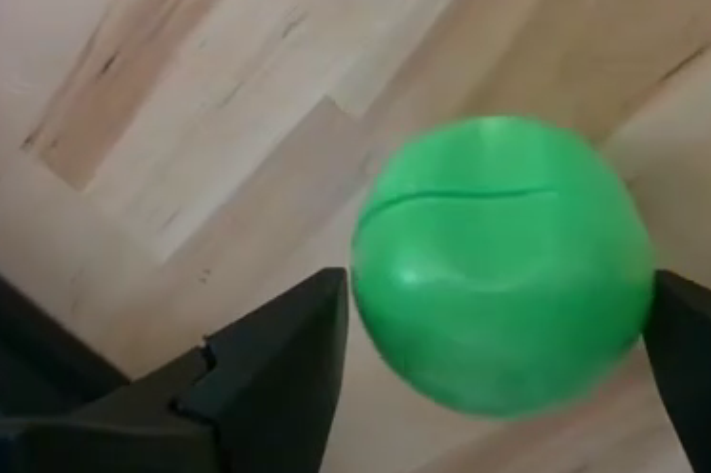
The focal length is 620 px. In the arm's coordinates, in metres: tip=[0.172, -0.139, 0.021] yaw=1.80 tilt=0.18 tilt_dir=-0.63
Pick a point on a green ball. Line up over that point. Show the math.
Green ball: pixel (500, 262)
Where the gripper would land: (497, 295)
Offset right in the image ≈ 0.000 m
Offset up in the image ≈ 0.018 m
Image right, in the arm's axes = (cos(yaw), sin(yaw)) = (cos(1.80), sin(1.80)) = (-0.227, 0.974)
Image up, in the arm's axes = (-sin(yaw), cos(yaw)) = (-0.974, -0.227)
Move = offset right × image right + offset up × image up = 0.000 × (-0.227, 0.974) + 0.018 × (-0.974, -0.227) = (-0.018, -0.004) m
Target = tip + move = (0.172, -0.139) + (-0.018, -0.004) = (0.154, -0.143) m
Length of the move = √((-0.018)² + (-0.004)²) = 0.018 m
Already lined up (within 0.02 m)? 0.018 < 0.02, so yes
